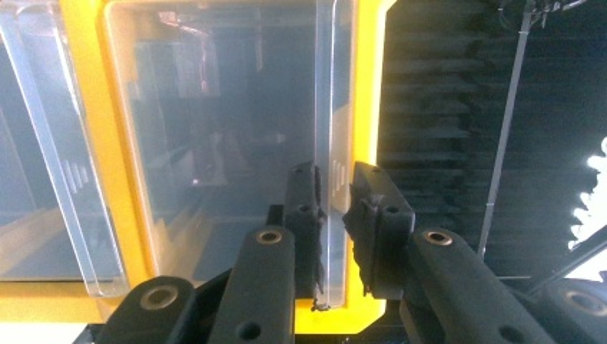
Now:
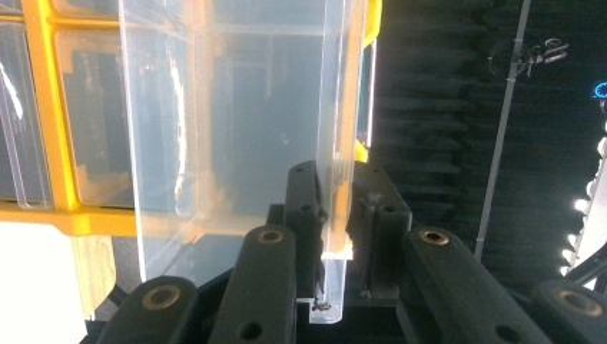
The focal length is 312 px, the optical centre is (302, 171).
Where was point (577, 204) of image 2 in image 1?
[591, 161]
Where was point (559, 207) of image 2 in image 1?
[572, 165]
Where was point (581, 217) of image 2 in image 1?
[596, 174]
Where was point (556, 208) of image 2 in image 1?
[569, 167]
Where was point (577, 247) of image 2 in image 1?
[590, 205]
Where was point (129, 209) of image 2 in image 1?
[45, 282]
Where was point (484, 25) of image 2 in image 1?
out of view
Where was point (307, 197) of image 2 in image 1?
on the gripper
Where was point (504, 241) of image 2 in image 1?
[515, 204]
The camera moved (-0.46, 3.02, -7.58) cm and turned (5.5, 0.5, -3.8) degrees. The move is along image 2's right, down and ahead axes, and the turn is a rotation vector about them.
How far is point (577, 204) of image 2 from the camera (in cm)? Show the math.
In image 1: (591, 161)
Lens distortion: small
Corrected for the turn = (591, 161) rotated by (-5.5, -0.5, 3.8) degrees = (586, 210)
Parallax in x = 586 - 577 = 9 px, too small to triangulate
Estimated depth ≈ 203.1 cm
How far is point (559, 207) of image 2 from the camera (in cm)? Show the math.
In image 1: (572, 165)
Lens distortion: small
Corrected for the turn = (572, 165) rotated by (-5.5, -0.5, 3.8) degrees = (568, 213)
Parallax in x = 568 - 559 = 9 px, too small to triangulate
Estimated depth ≈ 204.3 cm
